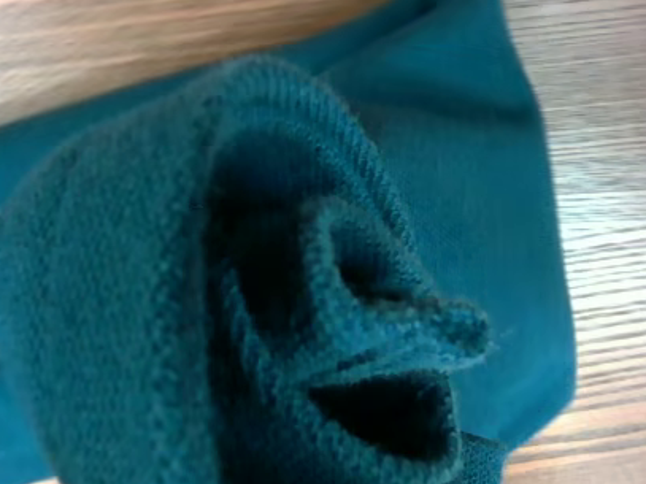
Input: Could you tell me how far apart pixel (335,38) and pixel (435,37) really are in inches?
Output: 1.2 inches
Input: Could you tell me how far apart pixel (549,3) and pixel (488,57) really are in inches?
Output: 1.1 inches
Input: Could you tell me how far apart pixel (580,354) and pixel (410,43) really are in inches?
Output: 6.9 inches
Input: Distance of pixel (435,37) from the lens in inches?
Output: 6.5 inches
